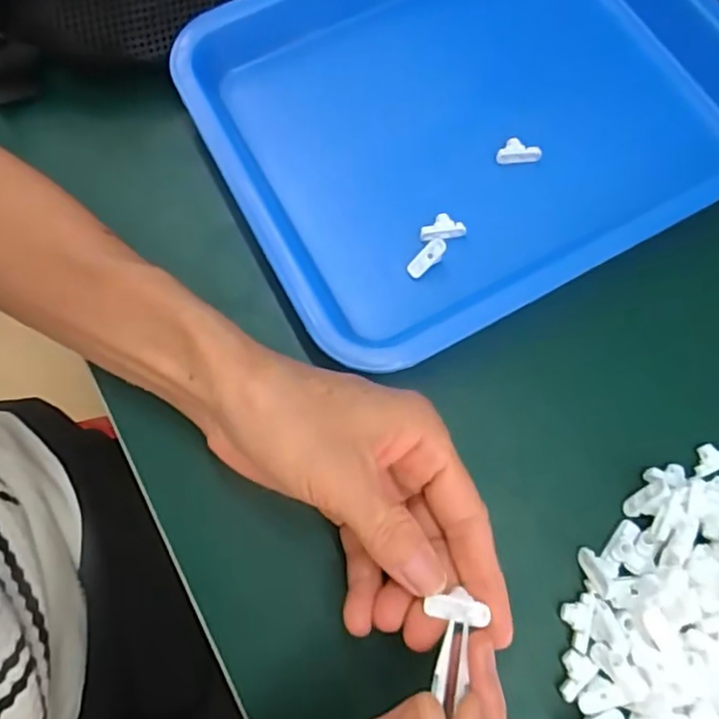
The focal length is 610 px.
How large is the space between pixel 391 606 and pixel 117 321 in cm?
15.7

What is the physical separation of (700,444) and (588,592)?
8.7cm

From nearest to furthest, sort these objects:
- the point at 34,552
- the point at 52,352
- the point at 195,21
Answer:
the point at 195,21 → the point at 34,552 → the point at 52,352

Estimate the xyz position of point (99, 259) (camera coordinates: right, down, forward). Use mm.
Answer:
(-111, -43, 253)

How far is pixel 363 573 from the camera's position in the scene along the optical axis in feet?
0.816

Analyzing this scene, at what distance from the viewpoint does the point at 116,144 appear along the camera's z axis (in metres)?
0.332

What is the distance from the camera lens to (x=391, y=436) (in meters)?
0.235

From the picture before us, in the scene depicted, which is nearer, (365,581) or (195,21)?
(365,581)

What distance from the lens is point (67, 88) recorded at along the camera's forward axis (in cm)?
32.4

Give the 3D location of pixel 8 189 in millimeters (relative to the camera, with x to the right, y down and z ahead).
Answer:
(-155, -75, 260)

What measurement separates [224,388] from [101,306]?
0.229 feet

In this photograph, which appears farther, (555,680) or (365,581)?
(555,680)

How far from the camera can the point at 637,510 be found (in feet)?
0.919

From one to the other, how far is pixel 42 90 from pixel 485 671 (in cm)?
35.3

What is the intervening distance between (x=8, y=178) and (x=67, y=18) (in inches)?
4.03

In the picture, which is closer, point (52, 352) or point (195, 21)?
point (195, 21)

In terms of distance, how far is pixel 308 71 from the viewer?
344 millimetres

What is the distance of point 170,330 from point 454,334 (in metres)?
0.124

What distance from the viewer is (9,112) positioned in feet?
1.072

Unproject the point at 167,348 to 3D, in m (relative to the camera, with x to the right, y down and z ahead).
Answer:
(-0.078, -0.005, 0.246)

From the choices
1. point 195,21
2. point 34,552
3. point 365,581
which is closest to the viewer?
point 365,581

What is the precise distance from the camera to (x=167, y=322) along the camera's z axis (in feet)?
0.803

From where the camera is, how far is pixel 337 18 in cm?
34.4
